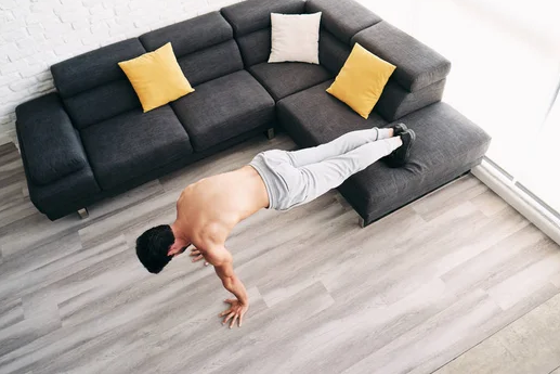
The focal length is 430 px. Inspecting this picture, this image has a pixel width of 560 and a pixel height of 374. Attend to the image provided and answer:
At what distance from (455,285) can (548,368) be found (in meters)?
0.69

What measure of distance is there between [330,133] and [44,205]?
6.97 ft

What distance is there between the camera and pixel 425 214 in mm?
3146

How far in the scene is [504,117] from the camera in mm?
3121

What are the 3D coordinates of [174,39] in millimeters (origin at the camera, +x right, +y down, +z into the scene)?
(-883, -1239, 3561)

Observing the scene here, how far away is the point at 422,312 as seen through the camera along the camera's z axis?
8.76 ft

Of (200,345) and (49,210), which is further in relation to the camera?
(49,210)

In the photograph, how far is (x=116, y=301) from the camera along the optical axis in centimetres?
287

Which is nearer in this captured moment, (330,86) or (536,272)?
(536,272)

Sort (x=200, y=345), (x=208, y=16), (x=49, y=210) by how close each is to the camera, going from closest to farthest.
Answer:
(x=200, y=345)
(x=49, y=210)
(x=208, y=16)

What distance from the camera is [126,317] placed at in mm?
2796

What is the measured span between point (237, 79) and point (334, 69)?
2.73 ft

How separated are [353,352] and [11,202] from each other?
2.97 meters

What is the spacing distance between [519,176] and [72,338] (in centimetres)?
324

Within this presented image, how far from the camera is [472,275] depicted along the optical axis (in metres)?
2.81

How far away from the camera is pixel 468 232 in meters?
3.02

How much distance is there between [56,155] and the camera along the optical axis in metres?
3.03

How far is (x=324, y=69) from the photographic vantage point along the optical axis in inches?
147

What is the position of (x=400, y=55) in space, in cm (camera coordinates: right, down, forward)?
(88, -96, 314)

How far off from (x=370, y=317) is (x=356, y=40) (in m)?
2.10

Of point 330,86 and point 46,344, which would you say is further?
point 330,86

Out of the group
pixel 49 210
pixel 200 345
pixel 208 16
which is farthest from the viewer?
pixel 208 16

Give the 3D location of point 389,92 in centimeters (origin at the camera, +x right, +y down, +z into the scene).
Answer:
(81, -70, 319)
